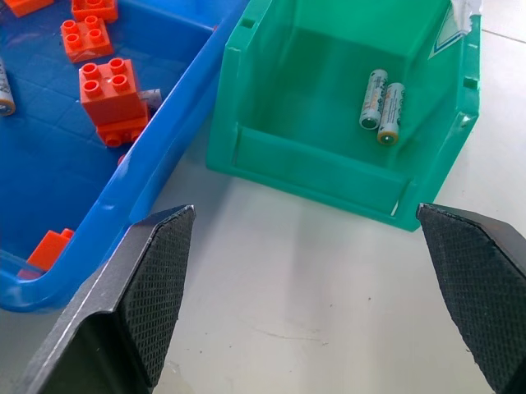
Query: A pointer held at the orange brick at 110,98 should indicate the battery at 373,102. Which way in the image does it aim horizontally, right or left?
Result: right
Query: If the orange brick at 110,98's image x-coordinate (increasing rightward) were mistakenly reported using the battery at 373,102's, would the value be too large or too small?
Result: too large
